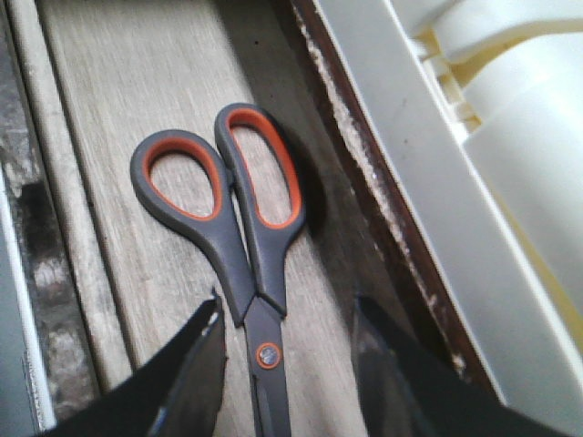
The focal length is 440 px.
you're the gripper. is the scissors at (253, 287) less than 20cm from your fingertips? yes
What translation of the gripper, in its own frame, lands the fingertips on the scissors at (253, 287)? 1.8cm left, 2.8cm down and 7.1cm forward
